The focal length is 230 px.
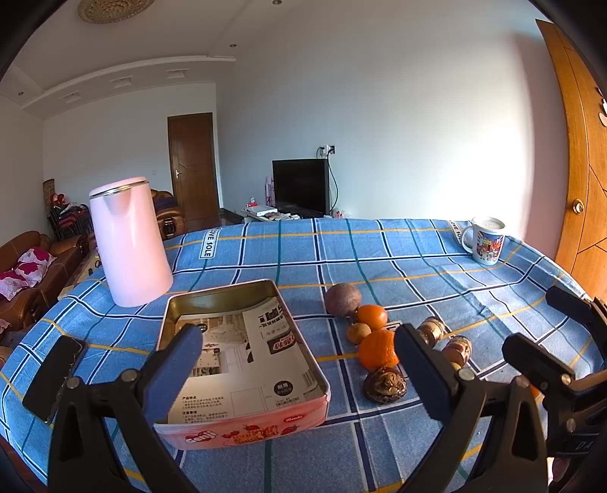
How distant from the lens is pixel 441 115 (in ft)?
3.037

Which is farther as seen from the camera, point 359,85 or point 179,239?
point 359,85

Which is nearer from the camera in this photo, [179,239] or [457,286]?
[457,286]

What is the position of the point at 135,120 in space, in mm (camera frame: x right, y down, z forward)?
(-2787, -2402, 2747)

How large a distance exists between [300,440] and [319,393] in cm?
5.1

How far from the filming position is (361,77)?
4.002 feet

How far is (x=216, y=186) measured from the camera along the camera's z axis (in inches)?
165.12

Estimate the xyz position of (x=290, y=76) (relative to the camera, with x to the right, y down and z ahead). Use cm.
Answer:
(-6.2, -182.4, 178.2)

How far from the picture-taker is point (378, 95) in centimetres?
119.2

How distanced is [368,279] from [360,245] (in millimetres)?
110

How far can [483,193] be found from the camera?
905 millimetres

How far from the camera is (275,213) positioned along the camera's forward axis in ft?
7.242

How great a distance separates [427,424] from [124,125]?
15.292 ft

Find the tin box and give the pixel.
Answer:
(243, 364)

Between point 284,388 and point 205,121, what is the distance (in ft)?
15.358

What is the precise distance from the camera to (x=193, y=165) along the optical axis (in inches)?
148.73

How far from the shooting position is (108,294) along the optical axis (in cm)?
34.7

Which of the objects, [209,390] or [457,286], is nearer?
[209,390]

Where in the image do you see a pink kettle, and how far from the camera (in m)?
[129,242], 0.309 m
